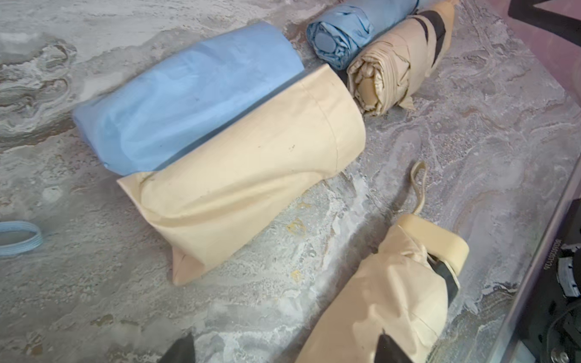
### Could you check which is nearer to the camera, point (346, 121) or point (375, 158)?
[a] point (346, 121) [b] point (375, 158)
[a]

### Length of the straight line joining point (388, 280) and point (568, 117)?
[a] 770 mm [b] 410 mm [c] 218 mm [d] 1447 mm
[b]

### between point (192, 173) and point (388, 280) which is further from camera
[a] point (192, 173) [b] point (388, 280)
[b]

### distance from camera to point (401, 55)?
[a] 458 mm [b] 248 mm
[b]

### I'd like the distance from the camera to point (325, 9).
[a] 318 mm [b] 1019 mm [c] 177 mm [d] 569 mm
[a]

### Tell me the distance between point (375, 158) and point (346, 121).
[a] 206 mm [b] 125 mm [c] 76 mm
[c]

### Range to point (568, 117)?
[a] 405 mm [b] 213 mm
[a]

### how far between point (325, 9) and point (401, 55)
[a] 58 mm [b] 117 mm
[b]

